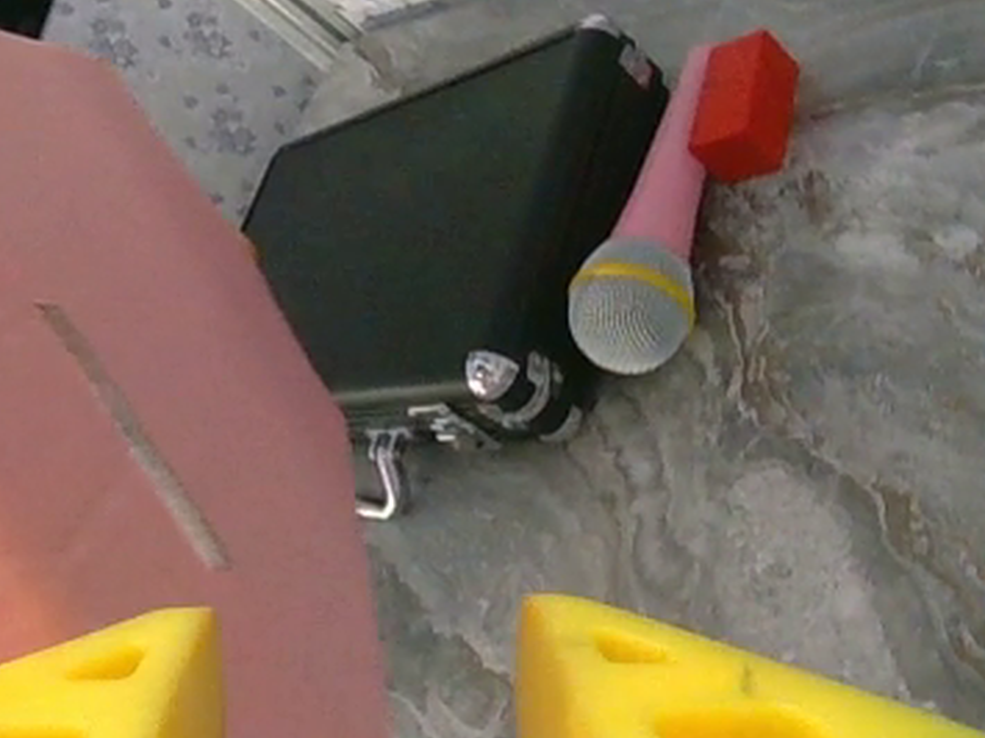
[request] Suppose the pink microphone was the goal and the gripper had been traveling to the left as the camera sees it. Has it stopped short or overshot?
Options: overshot | stopped short
[reply] overshot
[request] Where would you grab the red block at <739, 131>, its right or left side, to pull it in toward the middle of the image?
Options: right | left
[reply] left
[request] Suppose the gripper picks items starting from the bottom of the frame and working up. Which of the red block at <739, 131> or the pink microphone does it pick first?
Options: the pink microphone | the red block
[reply] the pink microphone
